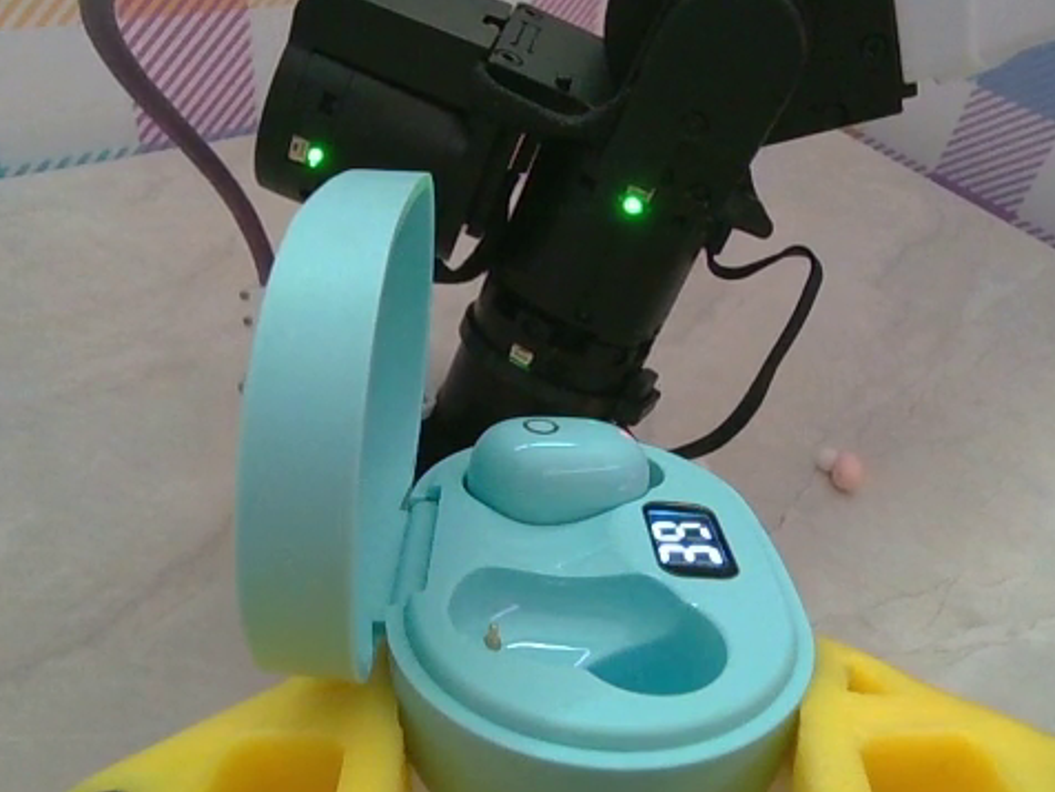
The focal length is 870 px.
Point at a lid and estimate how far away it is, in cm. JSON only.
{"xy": [333, 387], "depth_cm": 5.5}
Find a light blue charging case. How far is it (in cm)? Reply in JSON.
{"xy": [586, 608], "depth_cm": 8.2}
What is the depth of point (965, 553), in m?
0.437
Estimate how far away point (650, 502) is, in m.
0.096
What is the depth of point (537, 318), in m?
0.255
